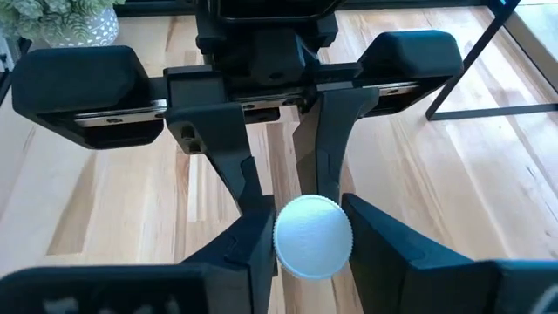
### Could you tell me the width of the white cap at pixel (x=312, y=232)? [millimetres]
24 mm.

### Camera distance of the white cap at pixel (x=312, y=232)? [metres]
0.087 m.

